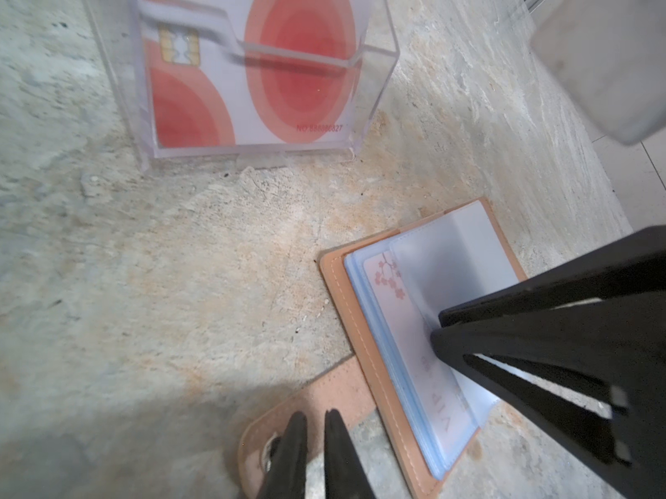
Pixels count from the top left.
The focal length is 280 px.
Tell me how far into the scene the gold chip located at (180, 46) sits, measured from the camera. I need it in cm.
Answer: 8.2 cm
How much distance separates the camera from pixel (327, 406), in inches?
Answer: 3.9 in
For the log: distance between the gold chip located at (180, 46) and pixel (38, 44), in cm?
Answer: 4.8 cm
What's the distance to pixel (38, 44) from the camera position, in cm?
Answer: 8.5 cm
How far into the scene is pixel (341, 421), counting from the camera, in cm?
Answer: 8.7 cm
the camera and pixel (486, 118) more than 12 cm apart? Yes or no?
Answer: Yes
